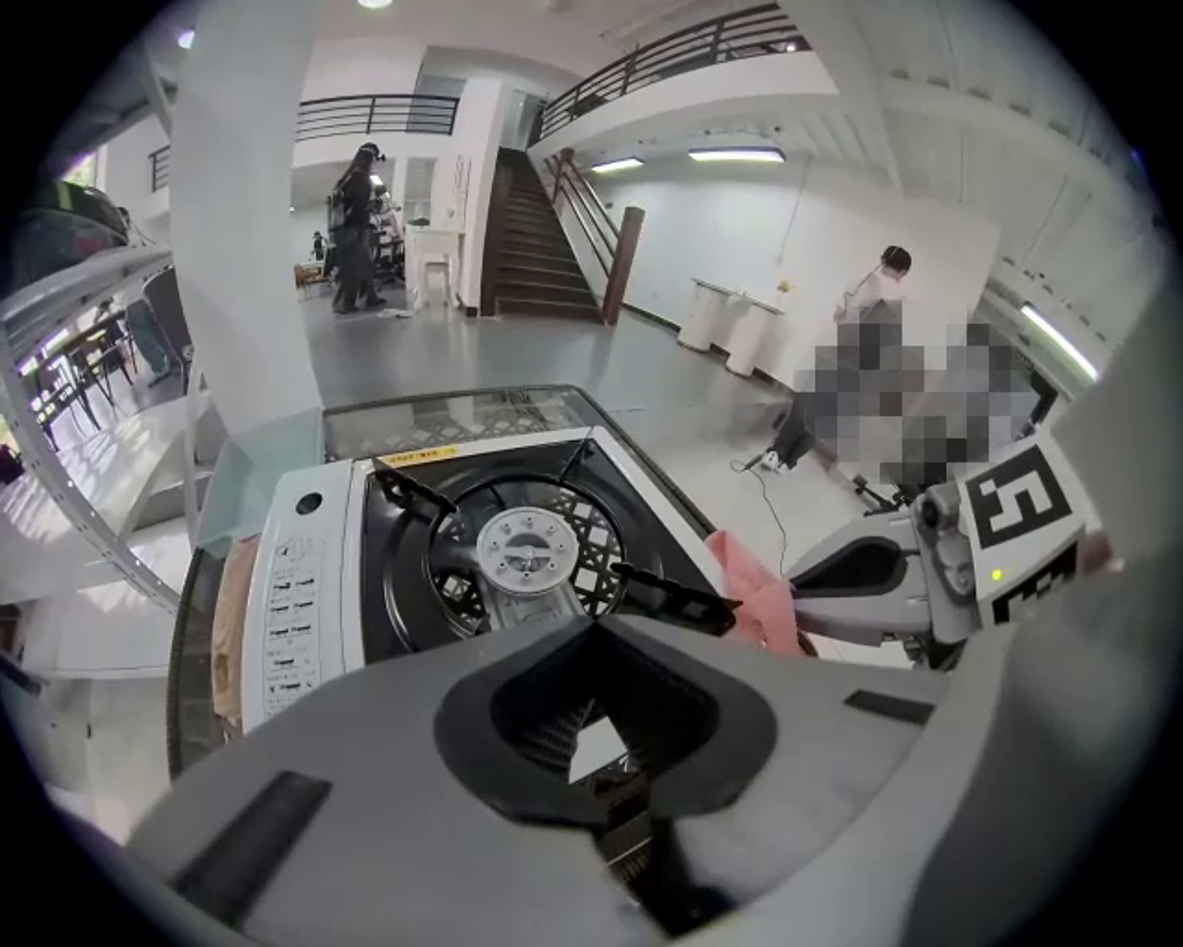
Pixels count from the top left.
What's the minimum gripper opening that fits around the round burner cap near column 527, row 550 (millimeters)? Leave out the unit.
66

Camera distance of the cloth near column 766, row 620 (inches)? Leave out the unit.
5.9

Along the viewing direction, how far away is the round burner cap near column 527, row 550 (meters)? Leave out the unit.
0.185

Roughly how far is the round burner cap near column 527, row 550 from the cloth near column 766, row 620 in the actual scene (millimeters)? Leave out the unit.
166

